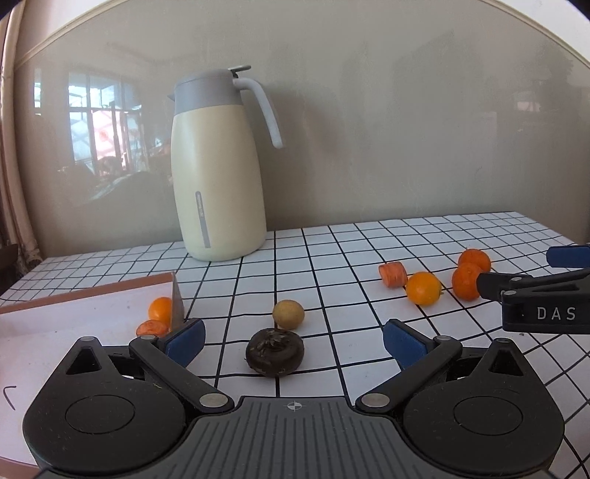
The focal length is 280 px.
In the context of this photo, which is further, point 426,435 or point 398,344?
point 398,344

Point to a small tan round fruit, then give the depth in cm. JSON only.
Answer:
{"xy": [288, 314], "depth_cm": 23.9}

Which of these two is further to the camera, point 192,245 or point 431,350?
point 192,245

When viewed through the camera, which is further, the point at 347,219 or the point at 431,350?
the point at 347,219

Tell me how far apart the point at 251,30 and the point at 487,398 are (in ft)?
1.854

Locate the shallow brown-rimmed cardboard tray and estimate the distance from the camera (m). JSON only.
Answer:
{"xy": [85, 293], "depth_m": 0.239}

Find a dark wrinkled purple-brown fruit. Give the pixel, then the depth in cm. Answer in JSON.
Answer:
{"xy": [275, 353], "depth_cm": 19.1}

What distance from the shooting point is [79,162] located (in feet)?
1.444

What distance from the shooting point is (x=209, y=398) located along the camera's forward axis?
0.202 feet

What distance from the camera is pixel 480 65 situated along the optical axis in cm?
40.4

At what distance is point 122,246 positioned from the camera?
20.43 inches

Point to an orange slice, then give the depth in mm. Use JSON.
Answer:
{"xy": [152, 327], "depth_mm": 208}

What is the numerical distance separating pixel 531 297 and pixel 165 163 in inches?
21.82

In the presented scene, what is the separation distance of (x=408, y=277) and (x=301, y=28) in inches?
18.16

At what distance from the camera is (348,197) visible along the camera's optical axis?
0.512 meters

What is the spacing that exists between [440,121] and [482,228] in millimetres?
231

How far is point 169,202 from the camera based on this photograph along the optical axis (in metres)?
0.494

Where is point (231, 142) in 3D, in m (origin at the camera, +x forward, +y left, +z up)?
(0.342, 0.085, 0.150)

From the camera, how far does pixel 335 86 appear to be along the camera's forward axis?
430mm

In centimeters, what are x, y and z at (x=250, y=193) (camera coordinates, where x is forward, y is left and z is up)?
(38.2, 6.3, 8.6)

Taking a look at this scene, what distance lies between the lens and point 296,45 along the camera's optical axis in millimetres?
394
